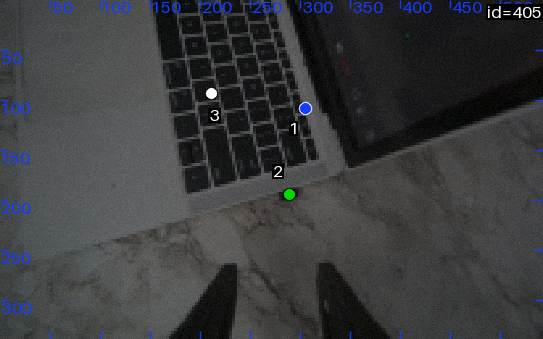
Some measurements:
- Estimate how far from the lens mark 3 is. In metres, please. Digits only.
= 0.147
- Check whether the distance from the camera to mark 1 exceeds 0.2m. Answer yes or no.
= no
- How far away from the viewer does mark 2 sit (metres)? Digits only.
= 0.140
